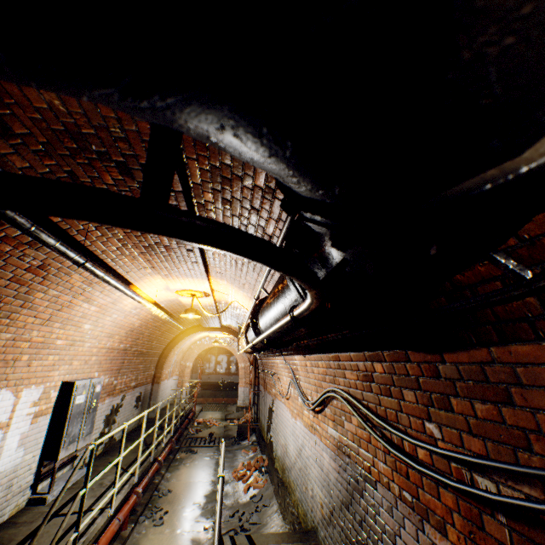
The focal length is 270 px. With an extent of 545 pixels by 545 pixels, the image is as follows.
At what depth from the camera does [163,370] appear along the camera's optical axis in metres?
13.2

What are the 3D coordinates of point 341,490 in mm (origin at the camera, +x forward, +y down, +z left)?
(3162, 2535, -805)

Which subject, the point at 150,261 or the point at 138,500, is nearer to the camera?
the point at 150,261

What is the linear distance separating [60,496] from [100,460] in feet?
14.7

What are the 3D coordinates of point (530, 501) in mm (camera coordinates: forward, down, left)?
(1123, 942, -1065)

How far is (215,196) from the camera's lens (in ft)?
8.20

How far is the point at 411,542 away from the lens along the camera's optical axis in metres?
1.96

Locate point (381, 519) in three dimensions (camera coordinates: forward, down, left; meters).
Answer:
(2.35, 2.13, -0.94)

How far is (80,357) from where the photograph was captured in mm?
5562

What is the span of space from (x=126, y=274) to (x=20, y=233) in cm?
191

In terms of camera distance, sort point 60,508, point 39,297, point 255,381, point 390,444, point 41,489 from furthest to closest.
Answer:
point 255,381 > point 41,489 > point 60,508 > point 39,297 > point 390,444

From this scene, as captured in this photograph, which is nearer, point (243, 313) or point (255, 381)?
point (243, 313)

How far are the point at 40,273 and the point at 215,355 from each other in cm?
3064

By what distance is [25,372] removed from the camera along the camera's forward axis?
4.16 metres

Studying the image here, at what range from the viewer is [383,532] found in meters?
2.31

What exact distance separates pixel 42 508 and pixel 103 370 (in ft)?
9.12

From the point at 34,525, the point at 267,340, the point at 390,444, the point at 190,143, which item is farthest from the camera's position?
the point at 34,525

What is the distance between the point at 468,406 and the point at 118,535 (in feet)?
22.9

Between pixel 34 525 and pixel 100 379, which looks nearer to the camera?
pixel 34 525

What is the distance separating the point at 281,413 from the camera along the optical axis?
272 inches

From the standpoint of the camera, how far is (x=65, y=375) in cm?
522

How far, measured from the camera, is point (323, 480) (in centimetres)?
378

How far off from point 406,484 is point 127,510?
6010 millimetres
